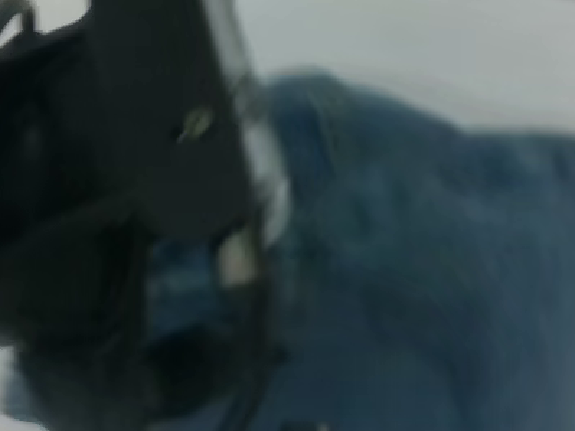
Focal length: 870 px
distance camera the denim at [461, 322]
[1] 15.9 inches
[2] 29.2 inches
1

Let me know the depth of the spot at [444, 120].
[1] 9.8 inches
[2] 32.3 inches
[3] 17.8 inches
3

Looking at this photo, what's the depth of the spot at [473, 136]?
[1] 11.1 inches
[2] 17.4 inches
2

Depth reading at the spot at [454, 54]?
[1] 10.0 inches
[2] 5.5 inches
[3] 33.2 inches
[4] 18.2 inches
4

